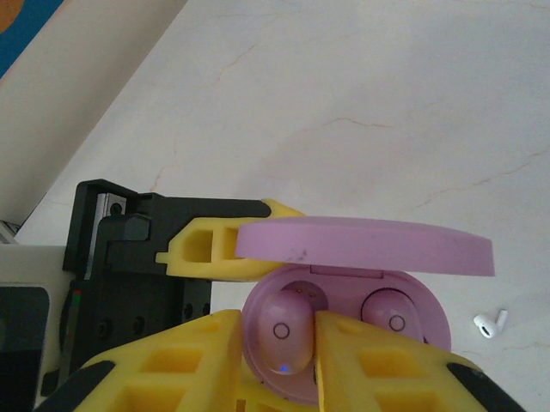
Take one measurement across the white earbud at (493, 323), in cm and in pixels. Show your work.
True span ≈ 2.6 cm
Edge pixels: (478, 327), (505, 321)
Apparent span = sqrt((505 - 478)^2 + (327 - 321)^2) = 28 px
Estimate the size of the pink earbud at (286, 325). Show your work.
True span ≈ 2.1 cm
Edge pixels: (286, 290), (286, 373)
Apparent span = 373 - 290 = 83 px
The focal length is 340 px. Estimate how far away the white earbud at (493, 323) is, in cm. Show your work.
Depth = focal length * true span / apparent span = 340 * 2.6 / 28 = 31.6 cm
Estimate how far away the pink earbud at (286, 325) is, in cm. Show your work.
Depth = focal length * true span / apparent span = 340 * 2.1 / 83 = 8.6 cm
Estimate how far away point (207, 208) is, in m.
0.111
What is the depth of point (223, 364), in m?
0.066
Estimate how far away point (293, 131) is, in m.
0.466
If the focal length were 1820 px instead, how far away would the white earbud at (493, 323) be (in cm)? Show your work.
Depth = focal length * true span / apparent span = 1820 * 2.6 / 28 = 169.0 cm
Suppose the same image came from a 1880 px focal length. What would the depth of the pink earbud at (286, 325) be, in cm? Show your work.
Depth = focal length * true span / apparent span = 1880 * 2.1 / 83 = 47.6 cm
